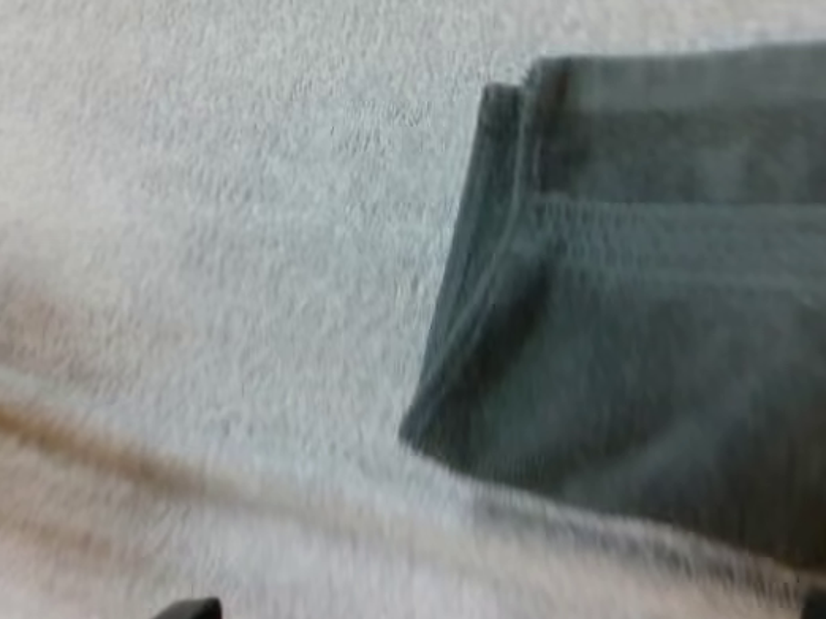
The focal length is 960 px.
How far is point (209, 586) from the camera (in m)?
0.408
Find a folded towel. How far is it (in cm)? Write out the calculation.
Pixel: (698, 303)
Endpoints: (636, 516), (753, 48)
Span in pixels = √((753 - 636)² + (516 - 48)²) = 482 px
Actual span ≈ 16.1 cm
Distance from the camera = focal length · actual span / span in pixels = 960 · 16.1 / 482 = 32.1 cm
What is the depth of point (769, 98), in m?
0.320
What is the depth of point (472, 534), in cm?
35.6
